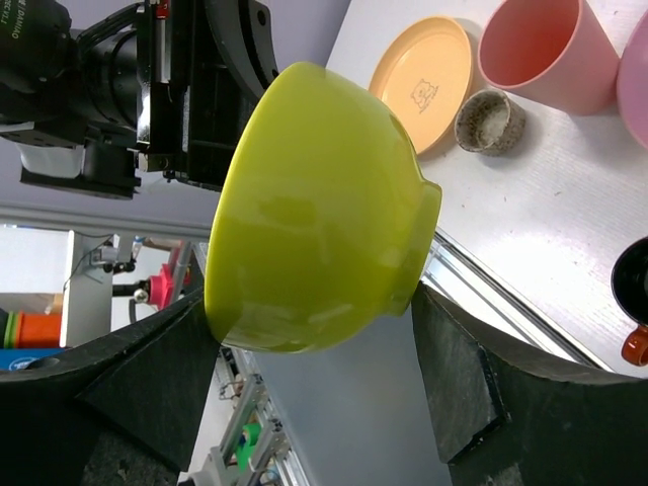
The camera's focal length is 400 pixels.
Question: L/R offset to the lime-green bowl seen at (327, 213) from the tips?
Answer: right: 0.4 centimetres

Question: Find the depth of the lime-green bowl.
Answer: 10.8 centimetres

